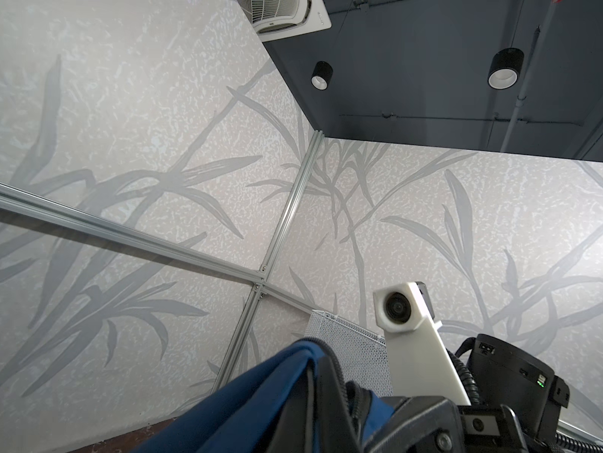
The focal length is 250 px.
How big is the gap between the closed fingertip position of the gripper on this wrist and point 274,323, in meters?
0.789

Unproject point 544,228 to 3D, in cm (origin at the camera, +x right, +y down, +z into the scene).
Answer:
(59.4, 0.4, 58.5)

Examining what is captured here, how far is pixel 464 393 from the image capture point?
162 millimetres

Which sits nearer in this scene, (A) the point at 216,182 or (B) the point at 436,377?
(B) the point at 436,377

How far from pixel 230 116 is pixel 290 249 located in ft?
1.445

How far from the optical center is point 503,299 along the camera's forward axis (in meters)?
0.583

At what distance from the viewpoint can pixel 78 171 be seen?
45.6 cm

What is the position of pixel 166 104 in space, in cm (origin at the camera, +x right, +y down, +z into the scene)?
(-27.8, -23.6, 54.1)

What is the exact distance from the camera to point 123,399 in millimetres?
603

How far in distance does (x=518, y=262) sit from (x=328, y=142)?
69.1 cm

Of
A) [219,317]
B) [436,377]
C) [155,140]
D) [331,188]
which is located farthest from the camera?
[331,188]

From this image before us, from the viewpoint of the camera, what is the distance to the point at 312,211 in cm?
91.0

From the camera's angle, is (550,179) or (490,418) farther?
(550,179)

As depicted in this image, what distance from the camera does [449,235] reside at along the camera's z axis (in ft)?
2.233

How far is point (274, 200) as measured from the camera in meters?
0.884

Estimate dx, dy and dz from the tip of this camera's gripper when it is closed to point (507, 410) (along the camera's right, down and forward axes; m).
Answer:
(0.113, 0.047, 0.044)

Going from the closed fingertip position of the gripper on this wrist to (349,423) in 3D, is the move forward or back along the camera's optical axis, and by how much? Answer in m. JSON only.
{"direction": "back", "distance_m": 0.032}

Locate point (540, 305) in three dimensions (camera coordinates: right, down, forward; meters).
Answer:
(0.546, 0.169, 0.547)

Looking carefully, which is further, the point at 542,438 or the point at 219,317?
the point at 219,317

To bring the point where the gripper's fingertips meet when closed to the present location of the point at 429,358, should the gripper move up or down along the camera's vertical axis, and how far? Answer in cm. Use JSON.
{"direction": "down", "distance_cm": 3.6}

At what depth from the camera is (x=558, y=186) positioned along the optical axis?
0.595 meters

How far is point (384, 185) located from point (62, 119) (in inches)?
29.87

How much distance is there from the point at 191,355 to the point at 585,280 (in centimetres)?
99.1

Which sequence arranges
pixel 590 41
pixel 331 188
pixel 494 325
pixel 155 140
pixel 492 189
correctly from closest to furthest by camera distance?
pixel 155 140 < pixel 494 325 < pixel 492 189 < pixel 331 188 < pixel 590 41

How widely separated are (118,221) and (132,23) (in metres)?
0.336

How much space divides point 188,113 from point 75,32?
0.651ft

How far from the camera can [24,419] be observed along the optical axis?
1.539ft
